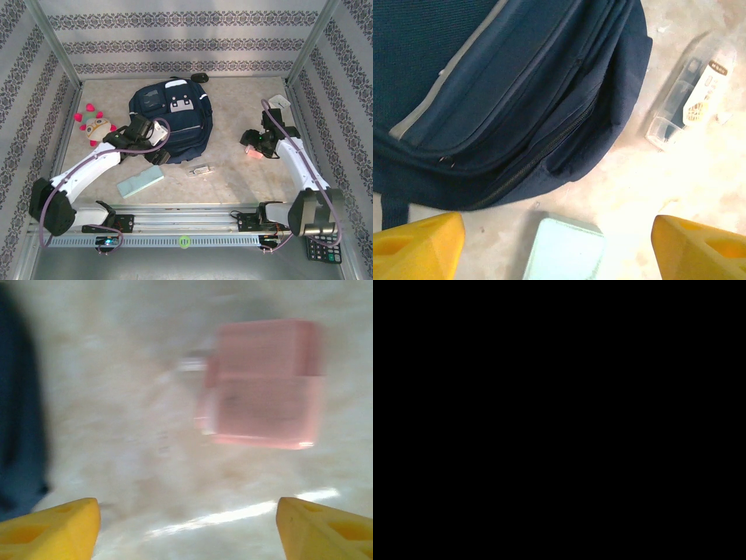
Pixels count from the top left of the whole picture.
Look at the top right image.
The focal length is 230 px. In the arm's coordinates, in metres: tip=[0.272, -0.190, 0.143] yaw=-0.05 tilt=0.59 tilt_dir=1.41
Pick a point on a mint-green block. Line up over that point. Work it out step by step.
Mint-green block: pixel (562, 251)
Going straight down, the gripper lands at: (546, 194)
Offset right in the picture ≈ 0.015 m
Offset up in the picture ≈ -0.050 m
Picture right, in the arm's axes = (cos(yaw), sin(yaw)) = (cos(-0.05), sin(-0.05)) = (0.999, -0.050)
Picture up, in the arm's axes = (-sin(yaw), cos(yaw)) = (0.050, 0.999)
Move = offset right * picture right + offset up * picture up = 0.015 * (0.999, -0.050) + (-0.050) * (0.050, 0.999) = (0.012, -0.051) m
New position = tip + move = (0.272, -0.190) + (0.012, -0.051) = (0.284, -0.241) m
Length of the move = sqrt(0.012^2 + (-0.051)^2) = 0.052 m
Lined up before moving (within 0.02 m)? 0.052 >= 0.02, so no
